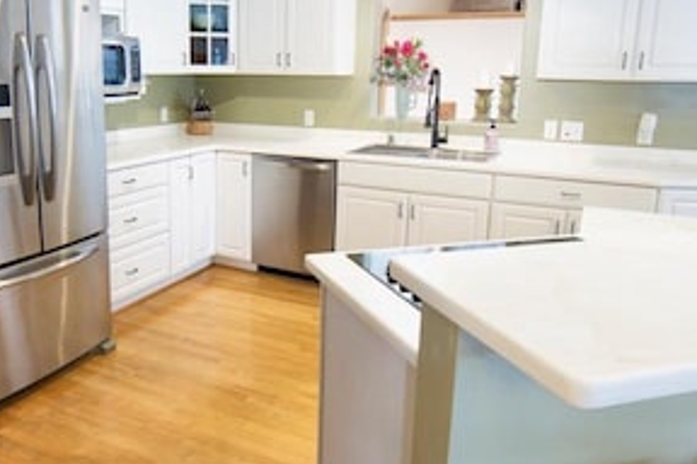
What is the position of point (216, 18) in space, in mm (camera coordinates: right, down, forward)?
(-959, -1529, 4148)

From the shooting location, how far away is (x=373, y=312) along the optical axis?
1.30 metres

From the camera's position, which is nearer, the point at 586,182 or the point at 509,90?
the point at 586,182

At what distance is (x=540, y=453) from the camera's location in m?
1.11

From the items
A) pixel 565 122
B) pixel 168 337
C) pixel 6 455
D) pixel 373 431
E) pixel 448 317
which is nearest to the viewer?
pixel 448 317

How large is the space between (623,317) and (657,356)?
0.10 m

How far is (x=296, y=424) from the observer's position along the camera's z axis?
2.52 meters

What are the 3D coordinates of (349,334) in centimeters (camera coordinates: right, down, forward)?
(-1, 25, 152)

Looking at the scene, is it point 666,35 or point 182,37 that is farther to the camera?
point 182,37

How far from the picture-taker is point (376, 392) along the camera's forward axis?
54.8 inches

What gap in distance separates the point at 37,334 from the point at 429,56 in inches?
122

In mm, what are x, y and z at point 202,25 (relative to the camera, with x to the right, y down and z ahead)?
(-1052, -1464, 4100)

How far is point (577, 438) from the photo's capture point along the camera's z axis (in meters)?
1.15

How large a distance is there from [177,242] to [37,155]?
5.13 feet

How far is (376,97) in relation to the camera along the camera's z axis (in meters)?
4.29

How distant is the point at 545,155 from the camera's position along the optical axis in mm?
3890

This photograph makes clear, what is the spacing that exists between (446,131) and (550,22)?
915mm

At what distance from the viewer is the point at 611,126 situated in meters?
3.78

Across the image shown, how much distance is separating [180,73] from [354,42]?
128 cm

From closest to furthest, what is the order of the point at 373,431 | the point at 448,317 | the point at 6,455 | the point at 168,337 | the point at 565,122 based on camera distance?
1. the point at 448,317
2. the point at 373,431
3. the point at 6,455
4. the point at 168,337
5. the point at 565,122

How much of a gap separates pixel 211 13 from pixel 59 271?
234cm

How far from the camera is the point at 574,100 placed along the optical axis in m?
3.81

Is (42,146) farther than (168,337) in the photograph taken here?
No
